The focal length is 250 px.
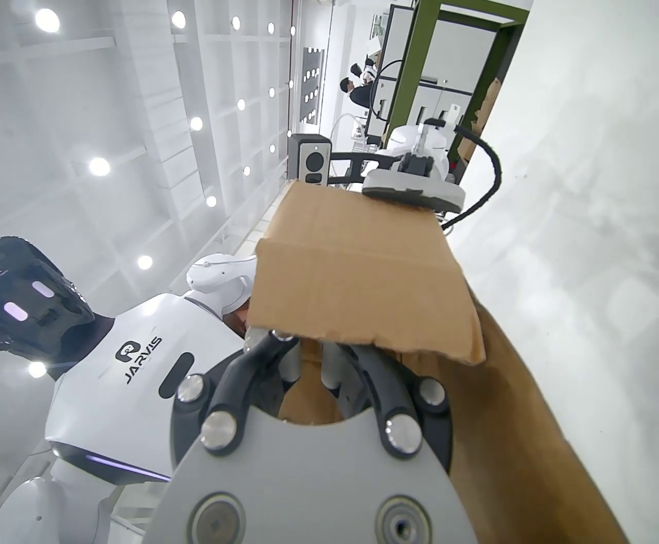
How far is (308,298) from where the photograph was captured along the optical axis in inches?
3.44

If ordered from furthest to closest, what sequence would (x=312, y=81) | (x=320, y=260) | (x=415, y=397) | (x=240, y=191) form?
1. (x=312, y=81)
2. (x=240, y=191)
3. (x=320, y=260)
4. (x=415, y=397)

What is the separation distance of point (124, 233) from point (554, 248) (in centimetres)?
457.1

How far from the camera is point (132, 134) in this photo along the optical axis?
3.322 meters

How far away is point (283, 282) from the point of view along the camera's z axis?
0.090 m

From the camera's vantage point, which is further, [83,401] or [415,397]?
[83,401]

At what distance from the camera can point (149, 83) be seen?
10.309 feet

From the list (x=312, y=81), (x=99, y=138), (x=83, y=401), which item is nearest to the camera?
(x=83, y=401)

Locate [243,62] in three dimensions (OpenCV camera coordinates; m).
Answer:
(-1.496, -3.685, 4.456)

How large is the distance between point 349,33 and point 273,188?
385.9cm

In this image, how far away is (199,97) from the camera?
152.39 inches

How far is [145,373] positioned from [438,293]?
406mm

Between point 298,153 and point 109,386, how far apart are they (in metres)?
0.388

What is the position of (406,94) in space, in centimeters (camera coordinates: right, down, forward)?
(25.0, -49.4, 71.9)

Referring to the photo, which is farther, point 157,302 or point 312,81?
point 312,81

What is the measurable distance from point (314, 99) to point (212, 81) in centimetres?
299.2

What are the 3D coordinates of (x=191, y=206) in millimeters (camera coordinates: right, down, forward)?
(-2337, -915, 4319)

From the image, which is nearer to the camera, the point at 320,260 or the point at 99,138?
the point at 320,260

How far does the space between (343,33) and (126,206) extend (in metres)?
5.613

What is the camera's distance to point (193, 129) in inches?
162.20

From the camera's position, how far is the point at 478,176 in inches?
18.20

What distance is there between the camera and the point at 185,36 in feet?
11.291

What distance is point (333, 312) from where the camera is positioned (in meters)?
0.085
